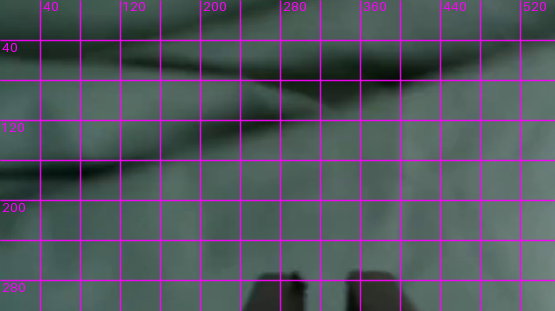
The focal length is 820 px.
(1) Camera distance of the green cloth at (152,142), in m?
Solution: 0.280
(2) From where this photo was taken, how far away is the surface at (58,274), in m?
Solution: 0.285
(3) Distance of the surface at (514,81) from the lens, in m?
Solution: 0.288
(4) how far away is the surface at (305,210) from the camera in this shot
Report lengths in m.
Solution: 0.279
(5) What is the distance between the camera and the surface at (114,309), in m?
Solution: 0.284
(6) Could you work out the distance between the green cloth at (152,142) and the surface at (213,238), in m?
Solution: 0.039
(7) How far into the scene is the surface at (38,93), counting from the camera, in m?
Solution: 0.281
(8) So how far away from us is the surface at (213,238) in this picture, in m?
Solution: 0.280
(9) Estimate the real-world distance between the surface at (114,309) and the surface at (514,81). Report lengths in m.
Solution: 0.161
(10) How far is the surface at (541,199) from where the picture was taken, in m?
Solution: 0.285
